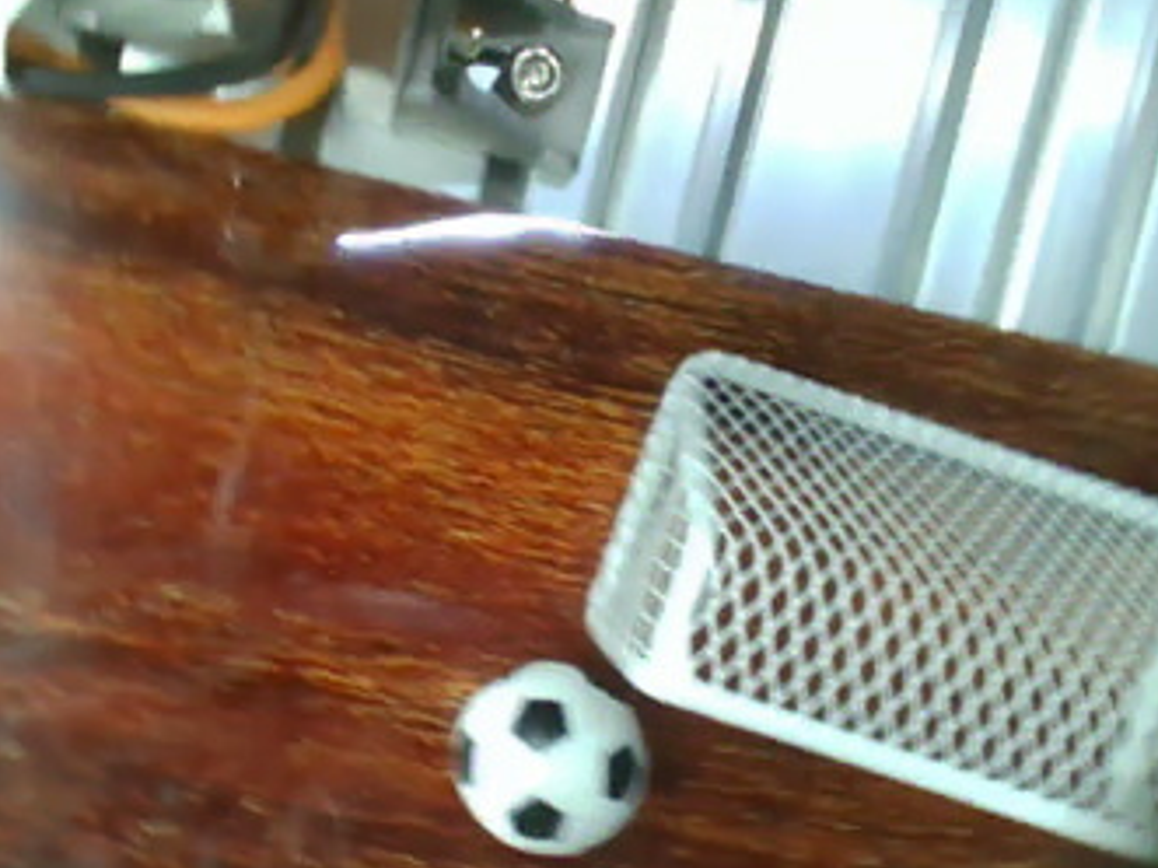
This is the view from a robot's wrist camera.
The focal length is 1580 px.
- Do you know how wide the soccer ball is, in centimeters? Digits only.
= 3.5
